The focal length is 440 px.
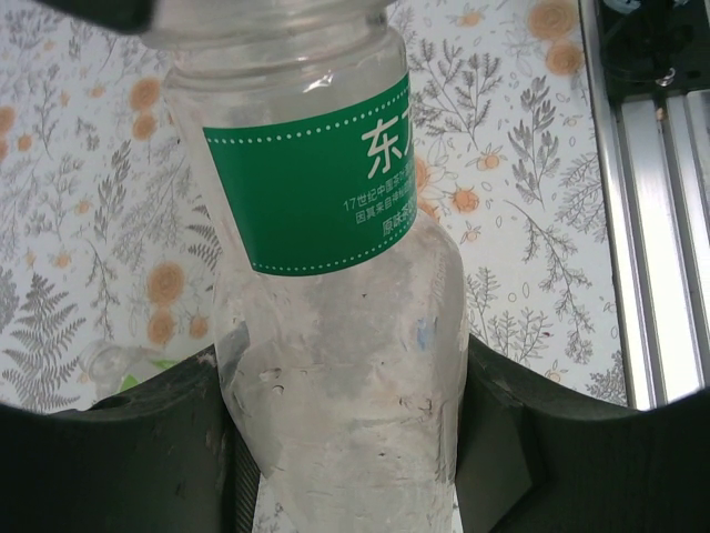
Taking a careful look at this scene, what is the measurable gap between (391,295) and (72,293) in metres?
0.44

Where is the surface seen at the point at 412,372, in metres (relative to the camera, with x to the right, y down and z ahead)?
(0.013, 0.023, 0.095)

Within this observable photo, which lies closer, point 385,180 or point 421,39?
point 385,180

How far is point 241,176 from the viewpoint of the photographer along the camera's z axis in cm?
7.5

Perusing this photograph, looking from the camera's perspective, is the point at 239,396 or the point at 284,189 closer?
the point at 284,189

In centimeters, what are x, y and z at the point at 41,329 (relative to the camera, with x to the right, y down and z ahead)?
(-30.7, 6.1, 42.7)

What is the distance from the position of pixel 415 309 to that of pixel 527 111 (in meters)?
0.32

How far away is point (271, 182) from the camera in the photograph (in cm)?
7.5

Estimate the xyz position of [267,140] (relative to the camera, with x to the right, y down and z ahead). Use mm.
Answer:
(-13, -21, 71)

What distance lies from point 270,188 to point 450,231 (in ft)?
0.93

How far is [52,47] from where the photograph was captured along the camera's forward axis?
1.711 feet

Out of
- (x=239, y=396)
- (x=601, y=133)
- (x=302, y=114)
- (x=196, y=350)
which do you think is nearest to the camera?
(x=302, y=114)

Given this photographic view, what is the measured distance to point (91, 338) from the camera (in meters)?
0.41

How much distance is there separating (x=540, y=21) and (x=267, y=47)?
0.39m

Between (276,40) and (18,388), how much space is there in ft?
1.63

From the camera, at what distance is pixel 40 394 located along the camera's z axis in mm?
409

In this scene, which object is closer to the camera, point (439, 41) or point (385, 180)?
point (385, 180)

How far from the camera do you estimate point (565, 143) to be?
335 mm

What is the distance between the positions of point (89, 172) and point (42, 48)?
0.673ft

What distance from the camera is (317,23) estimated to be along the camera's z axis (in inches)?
2.55

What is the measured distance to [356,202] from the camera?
79mm

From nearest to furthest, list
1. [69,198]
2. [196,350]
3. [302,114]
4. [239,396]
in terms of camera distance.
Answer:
1. [302,114]
2. [239,396]
3. [196,350]
4. [69,198]

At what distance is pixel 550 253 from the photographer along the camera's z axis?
1.050ft
